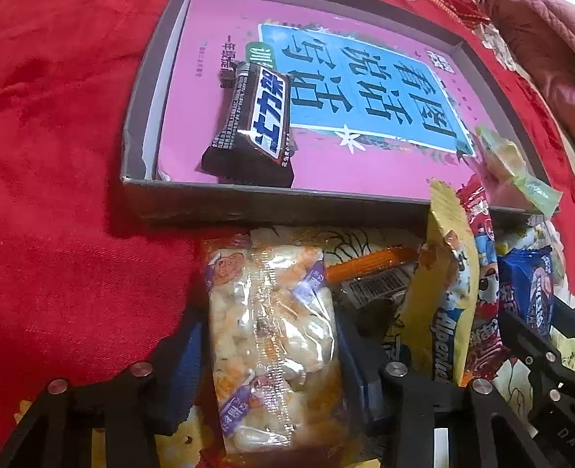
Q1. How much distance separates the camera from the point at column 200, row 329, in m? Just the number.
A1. 0.098

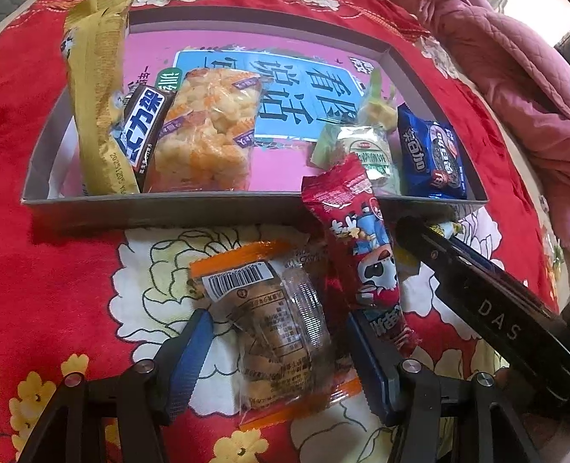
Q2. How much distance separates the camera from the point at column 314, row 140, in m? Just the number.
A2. 0.171

